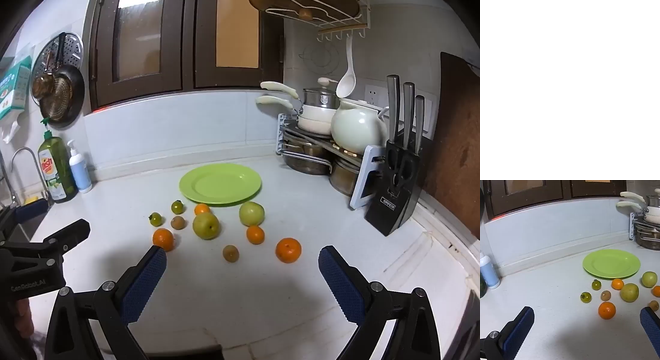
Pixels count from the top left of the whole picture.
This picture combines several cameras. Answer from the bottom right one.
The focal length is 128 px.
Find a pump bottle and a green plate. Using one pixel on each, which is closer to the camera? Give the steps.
Pump bottle: at (488, 269), depth ≈ 36.9 cm
Green plate: at (611, 264), depth ≈ 49.0 cm
Comparison: 36.9 < 49.0
Closer: pump bottle
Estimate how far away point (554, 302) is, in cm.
34.3
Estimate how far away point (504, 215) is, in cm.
40.5
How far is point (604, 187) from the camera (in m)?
0.581
